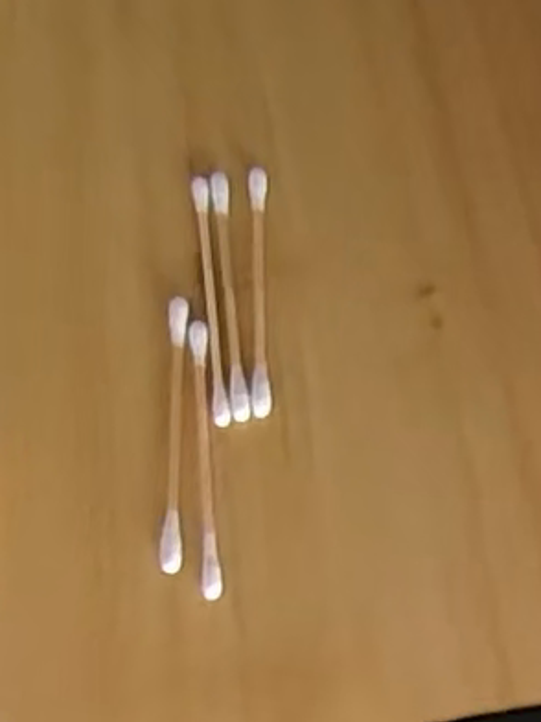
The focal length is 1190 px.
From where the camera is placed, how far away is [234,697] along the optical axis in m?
0.268

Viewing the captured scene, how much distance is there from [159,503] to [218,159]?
0.329 ft

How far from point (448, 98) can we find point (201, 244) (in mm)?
84

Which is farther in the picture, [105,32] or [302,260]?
[105,32]

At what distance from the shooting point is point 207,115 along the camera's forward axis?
336mm

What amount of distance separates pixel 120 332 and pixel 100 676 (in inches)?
3.46

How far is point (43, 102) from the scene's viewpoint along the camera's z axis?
0.340 metres

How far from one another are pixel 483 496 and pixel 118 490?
0.088 m

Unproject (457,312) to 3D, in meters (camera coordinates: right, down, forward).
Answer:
(0.048, -0.012, 0.308)

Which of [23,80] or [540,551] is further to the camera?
[23,80]

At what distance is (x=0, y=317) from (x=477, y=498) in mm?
131

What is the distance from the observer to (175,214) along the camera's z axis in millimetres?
320

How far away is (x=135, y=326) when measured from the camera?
1.007 feet

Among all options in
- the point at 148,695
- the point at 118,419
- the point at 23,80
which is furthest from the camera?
the point at 23,80

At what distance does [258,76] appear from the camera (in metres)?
0.342

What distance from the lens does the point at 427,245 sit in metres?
0.316

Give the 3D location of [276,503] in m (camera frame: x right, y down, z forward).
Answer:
(0.001, 0.034, 0.286)

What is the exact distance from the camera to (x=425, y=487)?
0.288m

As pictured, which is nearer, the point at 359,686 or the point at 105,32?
the point at 359,686

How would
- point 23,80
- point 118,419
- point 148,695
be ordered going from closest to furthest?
point 148,695 → point 118,419 → point 23,80

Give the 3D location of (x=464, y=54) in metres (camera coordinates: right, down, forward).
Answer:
(0.056, -0.088, 0.346)

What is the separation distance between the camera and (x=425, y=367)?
0.988 ft

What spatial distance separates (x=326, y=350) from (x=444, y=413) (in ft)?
0.110
